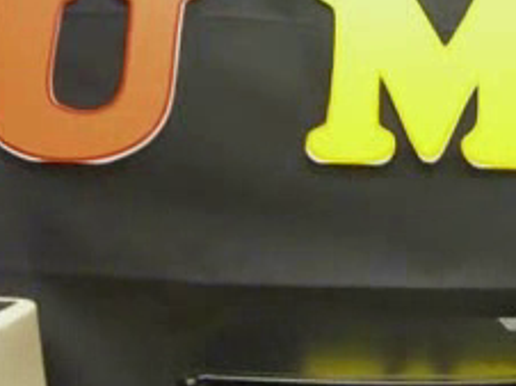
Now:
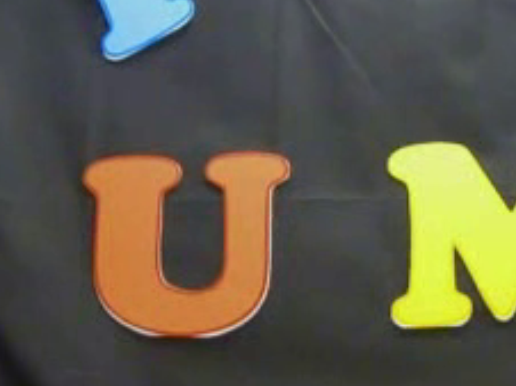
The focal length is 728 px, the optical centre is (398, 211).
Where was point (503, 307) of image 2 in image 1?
[429, 147]
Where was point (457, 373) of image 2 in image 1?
[374, 220]
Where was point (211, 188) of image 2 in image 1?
[116, 0]
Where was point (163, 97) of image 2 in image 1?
out of view
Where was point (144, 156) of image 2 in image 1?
out of view
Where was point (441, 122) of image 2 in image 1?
out of view
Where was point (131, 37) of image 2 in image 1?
out of view
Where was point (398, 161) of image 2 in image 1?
out of view
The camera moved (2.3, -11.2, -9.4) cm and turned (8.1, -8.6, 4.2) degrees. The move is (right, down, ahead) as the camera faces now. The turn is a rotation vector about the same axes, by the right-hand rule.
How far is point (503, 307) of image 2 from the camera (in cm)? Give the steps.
Match in image 1: (429, 147)
Lens distortion: too large to triangulate
Depth by eye ≈ 96.8 cm
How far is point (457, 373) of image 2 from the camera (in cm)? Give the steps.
Match in image 1: (374, 220)
Lens distortion: too large to triangulate
Depth by eye ≈ 94.2 cm
